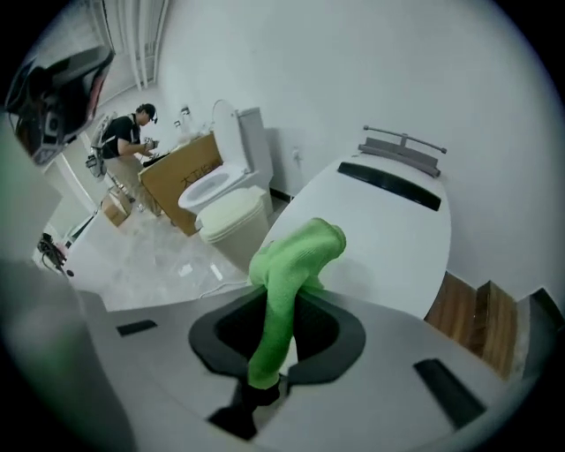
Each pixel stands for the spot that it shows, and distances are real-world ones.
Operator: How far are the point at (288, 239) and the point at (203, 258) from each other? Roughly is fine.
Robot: 0.97 m
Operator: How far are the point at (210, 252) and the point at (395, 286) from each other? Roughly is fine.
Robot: 1.01 m
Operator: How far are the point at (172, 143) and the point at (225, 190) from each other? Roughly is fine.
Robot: 1.96 m
